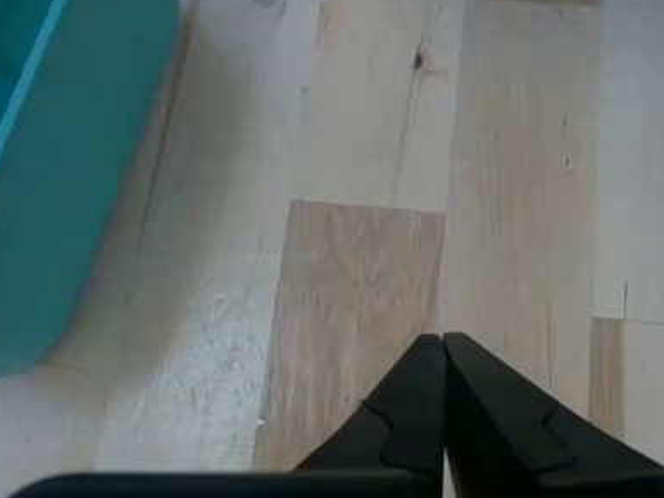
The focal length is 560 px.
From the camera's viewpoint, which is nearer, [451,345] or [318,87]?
[451,345]

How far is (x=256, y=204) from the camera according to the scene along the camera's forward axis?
0.562ft

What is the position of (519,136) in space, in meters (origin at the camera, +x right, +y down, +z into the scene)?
(0.057, -0.034, 0.165)

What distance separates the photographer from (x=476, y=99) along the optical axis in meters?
0.170

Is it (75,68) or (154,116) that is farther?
(154,116)

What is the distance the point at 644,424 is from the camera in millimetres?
141

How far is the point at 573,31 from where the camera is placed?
0.560 feet

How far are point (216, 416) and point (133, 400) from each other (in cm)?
2.4

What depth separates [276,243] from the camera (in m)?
0.168

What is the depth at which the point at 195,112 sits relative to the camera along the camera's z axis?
7.13 inches

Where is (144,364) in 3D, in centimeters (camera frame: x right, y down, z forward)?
(-5.3, 3.3, 16.4)

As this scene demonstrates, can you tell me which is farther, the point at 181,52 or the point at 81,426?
the point at 181,52

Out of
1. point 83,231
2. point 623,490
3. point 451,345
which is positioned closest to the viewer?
point 623,490

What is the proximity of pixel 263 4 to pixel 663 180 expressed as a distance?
0.452 ft

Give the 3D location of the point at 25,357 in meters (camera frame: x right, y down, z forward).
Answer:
(-0.078, 0.028, 0.152)

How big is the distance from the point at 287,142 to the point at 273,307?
51 millimetres

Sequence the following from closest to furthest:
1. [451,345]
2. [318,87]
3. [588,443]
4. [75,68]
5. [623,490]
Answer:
[623,490]
[588,443]
[451,345]
[75,68]
[318,87]

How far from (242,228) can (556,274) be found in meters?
0.093

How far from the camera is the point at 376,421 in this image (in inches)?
2.70

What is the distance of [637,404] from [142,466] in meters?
0.137

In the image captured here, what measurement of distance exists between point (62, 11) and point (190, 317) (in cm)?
8.3

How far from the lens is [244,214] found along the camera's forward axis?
171 mm

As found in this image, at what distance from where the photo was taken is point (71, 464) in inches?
6.32
